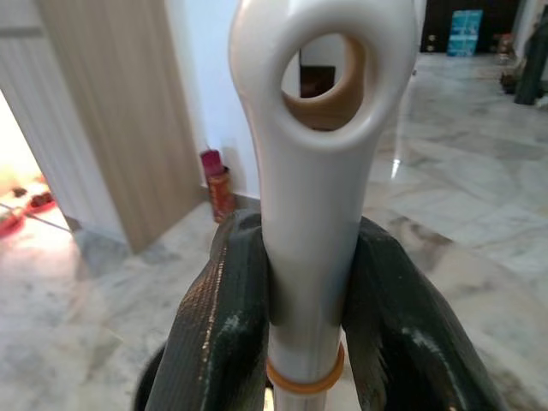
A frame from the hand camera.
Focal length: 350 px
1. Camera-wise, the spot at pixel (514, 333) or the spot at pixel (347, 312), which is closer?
the spot at pixel (347, 312)
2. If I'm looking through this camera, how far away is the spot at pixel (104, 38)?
38.6 in
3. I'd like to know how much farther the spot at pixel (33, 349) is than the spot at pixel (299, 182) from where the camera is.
34.9 in
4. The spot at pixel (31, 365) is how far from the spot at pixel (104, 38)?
35.7 in
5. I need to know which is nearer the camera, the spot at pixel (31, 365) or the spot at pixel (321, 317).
the spot at pixel (321, 317)
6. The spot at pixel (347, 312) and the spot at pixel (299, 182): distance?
1.5 in
